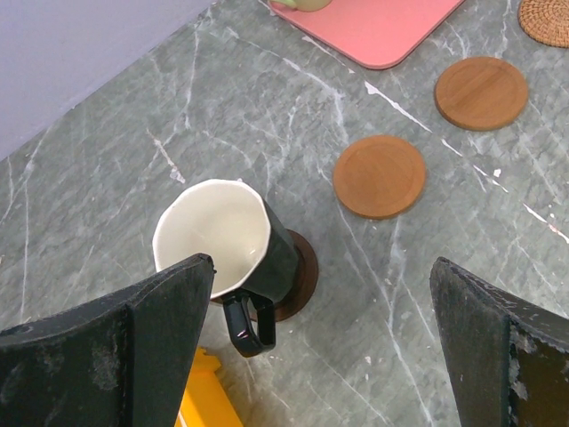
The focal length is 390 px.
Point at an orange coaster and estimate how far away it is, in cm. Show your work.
Position in the image: (379, 171)
Edges: (333, 177), (425, 177)
Apparent size = 425 − 333 = 92 px
True size ≈ 8.9 cm
Depth = focal length × true size ÷ apparent size = 390 × 8.9 ÷ 92 = 37.7 cm
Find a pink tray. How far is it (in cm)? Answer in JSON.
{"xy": [373, 30], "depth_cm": 45.2}
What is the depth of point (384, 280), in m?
0.339
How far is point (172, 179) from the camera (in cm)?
42.9
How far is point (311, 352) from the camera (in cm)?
32.7
